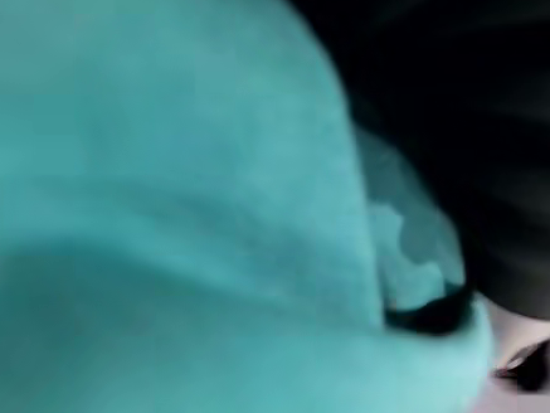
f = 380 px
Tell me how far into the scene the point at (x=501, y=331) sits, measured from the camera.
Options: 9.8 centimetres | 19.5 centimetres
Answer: 9.8 centimetres
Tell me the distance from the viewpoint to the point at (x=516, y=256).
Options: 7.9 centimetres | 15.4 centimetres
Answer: 7.9 centimetres
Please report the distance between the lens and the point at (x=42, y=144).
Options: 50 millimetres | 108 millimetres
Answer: 50 millimetres
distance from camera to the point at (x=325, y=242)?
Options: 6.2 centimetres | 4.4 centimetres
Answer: 6.2 centimetres
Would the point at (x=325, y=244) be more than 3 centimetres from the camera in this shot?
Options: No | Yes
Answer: Yes
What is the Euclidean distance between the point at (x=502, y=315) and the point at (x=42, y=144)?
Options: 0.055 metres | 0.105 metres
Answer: 0.105 metres
